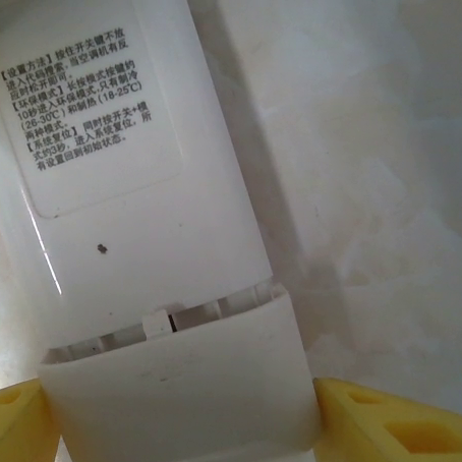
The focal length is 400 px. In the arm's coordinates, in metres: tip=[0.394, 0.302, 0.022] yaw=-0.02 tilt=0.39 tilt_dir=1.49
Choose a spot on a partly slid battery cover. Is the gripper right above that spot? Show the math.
Partly slid battery cover: at (182, 386)
Spot straight below the gripper: (185, 398)
Error right in the picture ≈ -0.001 m
Error up in the picture ≈ 0.007 m
Picture right, in the arm's axes = (cos(yaw), sin(yaw)) = (cos(-0.02), sin(-0.02)) = (1.000, -0.020)
Picture up, in the arm's axes = (-sin(yaw), cos(yaw)) = (0.020, 1.000)
Move = error right · picture right + error up · picture up = -0.001 · (1.000, -0.020) + 0.007 · (0.020, 1.000) = (-0.001, 0.007) m
Goal = tip + move = (0.394, 0.302) + (-0.001, 0.007) = (0.393, 0.309) m
Distance to move = √((-0.001)² + 0.007²) = 0.007 m
Lined up (within 0.02 m)? 0.007 < 0.02, so yes
